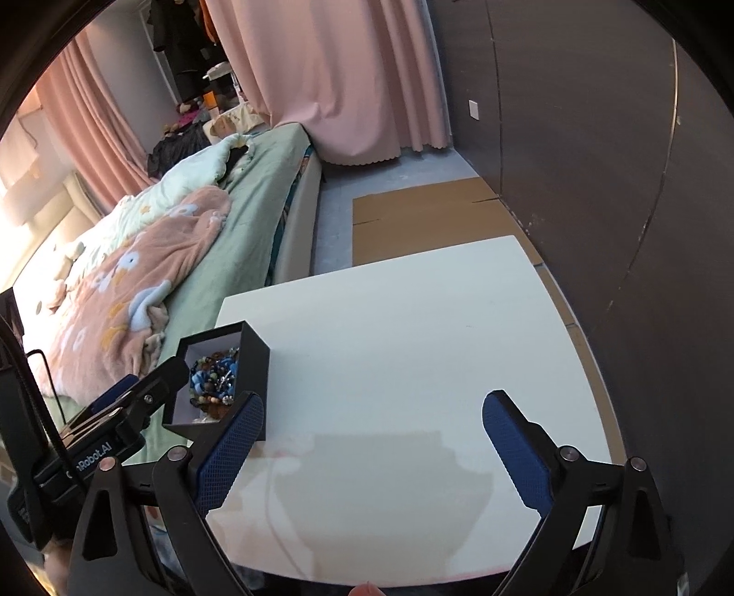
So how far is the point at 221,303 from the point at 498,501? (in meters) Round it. Somewhere around 0.45 meters.
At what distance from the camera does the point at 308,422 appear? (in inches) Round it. Somewhere near 10 inches.
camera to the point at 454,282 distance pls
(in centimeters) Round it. 31 centimeters or so.
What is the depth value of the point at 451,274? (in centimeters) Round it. Close to 32 centimeters.
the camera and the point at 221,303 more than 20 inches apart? No
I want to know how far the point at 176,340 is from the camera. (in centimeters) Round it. Approximately 38 centimeters.
